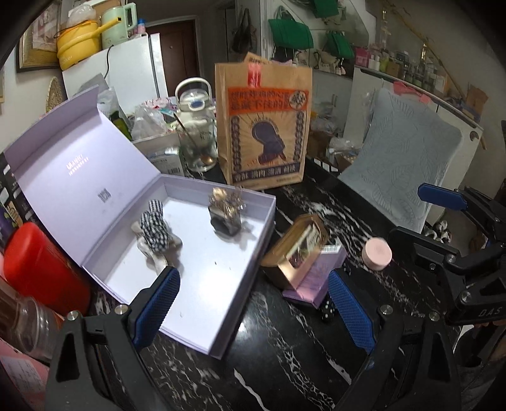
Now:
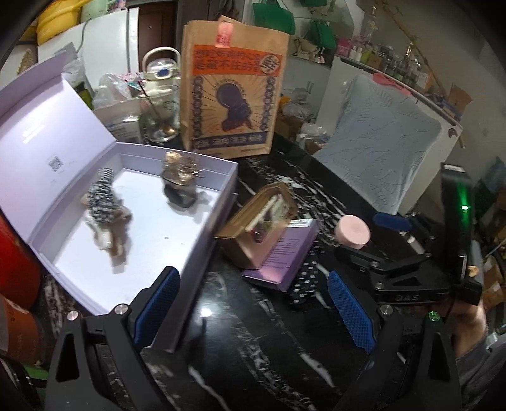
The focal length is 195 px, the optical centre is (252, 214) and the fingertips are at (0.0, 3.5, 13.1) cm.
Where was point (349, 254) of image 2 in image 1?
[371, 275]
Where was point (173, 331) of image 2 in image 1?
[223, 341]
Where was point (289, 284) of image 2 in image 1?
[321, 302]
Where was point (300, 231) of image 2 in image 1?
[331, 257]
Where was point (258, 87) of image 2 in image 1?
[289, 122]
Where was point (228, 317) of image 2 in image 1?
[269, 329]
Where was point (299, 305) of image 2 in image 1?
[328, 319]
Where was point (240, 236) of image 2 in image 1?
[281, 262]
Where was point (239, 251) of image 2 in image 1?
[280, 275]
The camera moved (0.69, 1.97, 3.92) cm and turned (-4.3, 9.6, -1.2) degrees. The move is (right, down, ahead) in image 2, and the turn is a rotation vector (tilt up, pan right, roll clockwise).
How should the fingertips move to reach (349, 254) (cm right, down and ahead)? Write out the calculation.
Match in image 1: (371, 275)
Lens distortion: too large to triangulate
Estimated depth ≈ 16.4 cm
Right of the camera ≈ 9.2 cm
Down from the camera ≈ 3.8 cm
Offset = (right, down, depth) - fingertips = (9.2, 3.8, 16.4) - (0.0, 3.5, 13.1) = (9.2, 0.3, 3.3) cm
Between the fingers? no
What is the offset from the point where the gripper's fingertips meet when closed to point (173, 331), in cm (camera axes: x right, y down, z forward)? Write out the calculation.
Match in image 1: (223, 341)
Lens distortion: too large to triangulate
Estimated depth ≈ 14.2 cm
Right of the camera ≈ -7.1 cm
Down from the camera ≈ 10.6 cm
Offset = (right, down, depth) - fingertips = (-7.1, 10.6, 14.2) - (0.0, 3.5, 13.1) = (-7.1, 7.1, 1.1) cm
Between the fingers? no
